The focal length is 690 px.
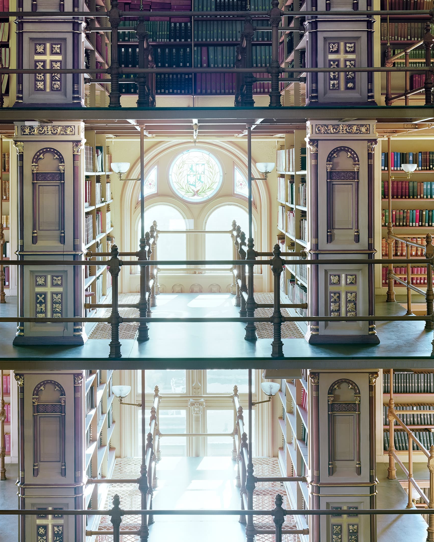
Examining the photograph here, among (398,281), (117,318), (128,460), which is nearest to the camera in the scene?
(117,318)

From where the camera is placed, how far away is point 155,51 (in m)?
7.51

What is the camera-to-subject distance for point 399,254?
8769 mm

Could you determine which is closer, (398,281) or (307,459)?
(307,459)

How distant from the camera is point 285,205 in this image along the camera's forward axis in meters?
8.77

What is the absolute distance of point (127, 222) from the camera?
1073 centimetres

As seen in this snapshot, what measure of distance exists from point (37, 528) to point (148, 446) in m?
1.77

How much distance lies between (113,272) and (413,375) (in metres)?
5.04

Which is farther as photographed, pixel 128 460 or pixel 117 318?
pixel 128 460

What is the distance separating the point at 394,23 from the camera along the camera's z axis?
27.1ft

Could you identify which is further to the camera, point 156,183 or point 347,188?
point 156,183

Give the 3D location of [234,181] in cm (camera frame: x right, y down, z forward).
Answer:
(28, -142, 1093)

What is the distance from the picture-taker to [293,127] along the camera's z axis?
6.65 meters

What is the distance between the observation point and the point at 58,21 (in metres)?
5.37

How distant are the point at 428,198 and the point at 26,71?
536cm

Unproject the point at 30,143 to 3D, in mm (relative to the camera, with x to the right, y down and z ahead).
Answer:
(-1474, -1012, 5446)

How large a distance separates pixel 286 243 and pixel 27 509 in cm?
498

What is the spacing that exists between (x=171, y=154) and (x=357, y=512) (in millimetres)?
7005

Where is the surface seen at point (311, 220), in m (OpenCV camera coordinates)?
(0.76, -0.41, 5.59)

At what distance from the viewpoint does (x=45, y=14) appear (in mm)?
5039

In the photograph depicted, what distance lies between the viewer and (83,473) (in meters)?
5.55

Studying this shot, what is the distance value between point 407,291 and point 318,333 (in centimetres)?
238

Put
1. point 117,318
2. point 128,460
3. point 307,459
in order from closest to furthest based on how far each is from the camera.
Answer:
point 117,318 → point 307,459 → point 128,460
